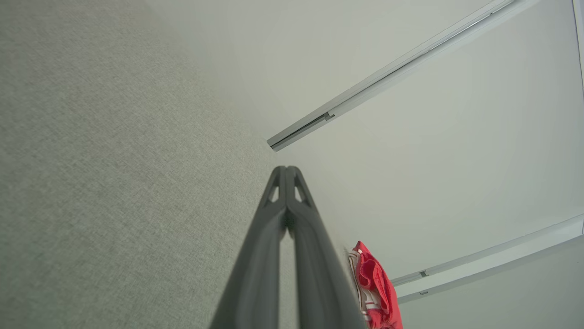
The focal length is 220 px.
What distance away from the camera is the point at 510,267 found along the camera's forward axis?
3.574 ft

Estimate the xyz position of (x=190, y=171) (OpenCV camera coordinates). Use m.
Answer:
(-0.117, 0.018, 0.254)

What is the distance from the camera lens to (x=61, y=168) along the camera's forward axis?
155 mm

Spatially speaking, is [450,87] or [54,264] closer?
[54,264]

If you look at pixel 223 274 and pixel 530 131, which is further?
pixel 530 131

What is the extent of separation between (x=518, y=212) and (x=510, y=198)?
119mm

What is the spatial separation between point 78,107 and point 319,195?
0.89 meters

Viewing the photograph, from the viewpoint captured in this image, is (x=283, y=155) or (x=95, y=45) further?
(x=283, y=155)

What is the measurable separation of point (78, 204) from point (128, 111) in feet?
0.36

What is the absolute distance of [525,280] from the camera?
1.05 meters

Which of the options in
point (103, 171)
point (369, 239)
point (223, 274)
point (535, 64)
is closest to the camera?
point (103, 171)

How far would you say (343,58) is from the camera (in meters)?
0.71

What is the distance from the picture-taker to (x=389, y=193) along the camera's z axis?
977 mm

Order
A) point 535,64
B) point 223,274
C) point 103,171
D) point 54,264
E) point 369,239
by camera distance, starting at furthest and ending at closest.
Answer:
1. point 369,239
2. point 535,64
3. point 223,274
4. point 103,171
5. point 54,264

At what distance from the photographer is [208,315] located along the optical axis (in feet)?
0.64

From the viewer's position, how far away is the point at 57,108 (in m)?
0.17

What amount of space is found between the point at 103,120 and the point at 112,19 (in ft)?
0.57

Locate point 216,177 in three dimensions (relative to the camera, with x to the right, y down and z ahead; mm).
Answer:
(-98, 28, 288)

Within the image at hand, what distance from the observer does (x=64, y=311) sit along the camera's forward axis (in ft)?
0.41

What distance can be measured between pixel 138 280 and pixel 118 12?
0.35m

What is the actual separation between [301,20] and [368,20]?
0.20 meters

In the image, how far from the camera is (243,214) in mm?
295

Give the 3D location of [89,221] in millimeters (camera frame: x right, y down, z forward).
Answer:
(-147, 47, 155)
